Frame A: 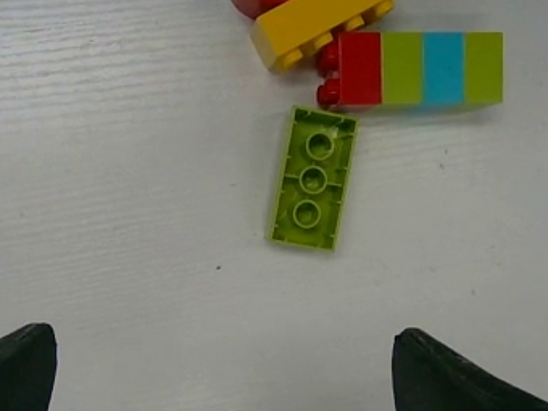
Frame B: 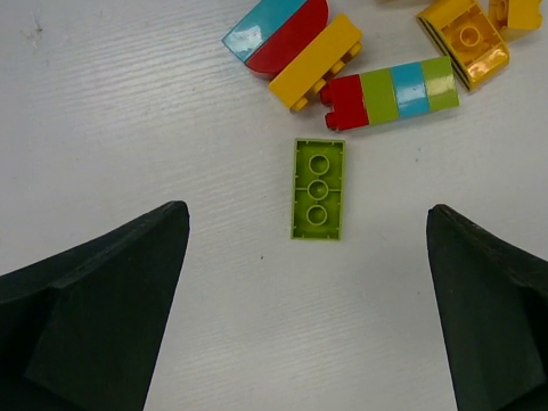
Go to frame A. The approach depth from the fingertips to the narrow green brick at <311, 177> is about 143 mm.
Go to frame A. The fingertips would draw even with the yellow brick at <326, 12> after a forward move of 178 mm.
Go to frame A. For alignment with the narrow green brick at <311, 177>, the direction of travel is right.
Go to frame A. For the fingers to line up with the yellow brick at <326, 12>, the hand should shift 41 mm right.
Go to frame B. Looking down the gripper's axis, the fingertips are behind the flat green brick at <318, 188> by 84 mm.
